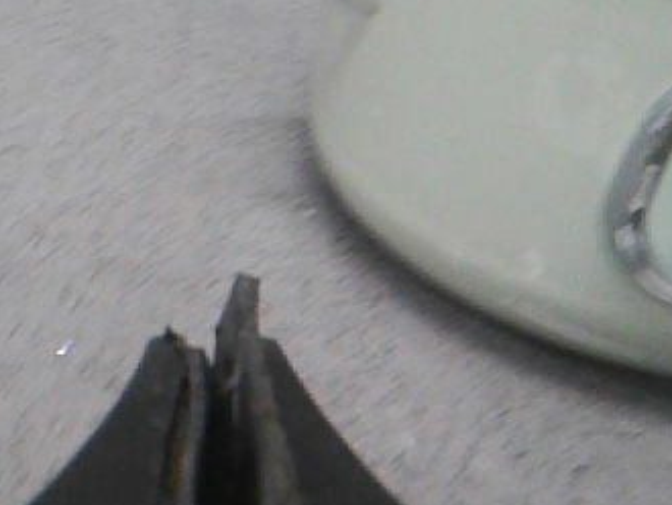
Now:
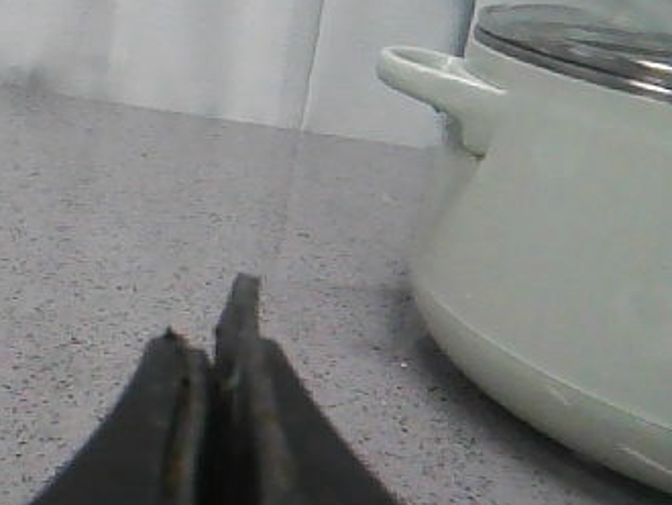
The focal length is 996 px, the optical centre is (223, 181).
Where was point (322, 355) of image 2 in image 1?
[224, 213]
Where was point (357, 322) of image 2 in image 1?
[260, 165]
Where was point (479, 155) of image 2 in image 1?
[372, 10]
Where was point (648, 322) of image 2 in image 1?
[551, 195]
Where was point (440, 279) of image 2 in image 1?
[341, 135]
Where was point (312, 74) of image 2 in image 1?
out of view
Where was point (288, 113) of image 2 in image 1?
out of view
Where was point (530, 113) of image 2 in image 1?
out of view
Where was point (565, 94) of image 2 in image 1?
out of view
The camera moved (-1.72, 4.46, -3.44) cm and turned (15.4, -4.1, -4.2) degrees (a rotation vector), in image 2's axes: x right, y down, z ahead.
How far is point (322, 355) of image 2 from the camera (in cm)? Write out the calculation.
Match in image 1: (224, 213)
Lens distortion: small
With the camera's turn undone = (224, 213) rotated by (-15.4, 4.1, 4.2) degrees = (285, 493)
Disparity in y = 493 - 355 = 138 px
Pixels from centre = 493 - 181 = 312 px
Depth = (focal length * move down - pixels from centre * move ahead) / disparity = (996 * 4.46 - 312 * (-3.44)) / 138 = (4442.16 - (-1073.28)) / 138 = 5515.44 / 138 = 40.0 cm
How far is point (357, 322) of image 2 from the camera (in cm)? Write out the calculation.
Match in image 1: (260, 165)
Lens distortion: small
With the camera's turn undone = (260, 165) rotated by (-15.4, 4.1, 4.2) degrees = (325, 444)
Disparity in y = 444 - 322 = 122 px
Pixels from centre = 444 - 181 = 263 px
Depth = (focal length * move down - pixels from centre * move ahead) / disparity = (996 * 4.46 - 263 * (-3.44)) / 122 = (4442.16 - (-904.72)) / 122 = 5346.88 / 122 = 43.8 cm
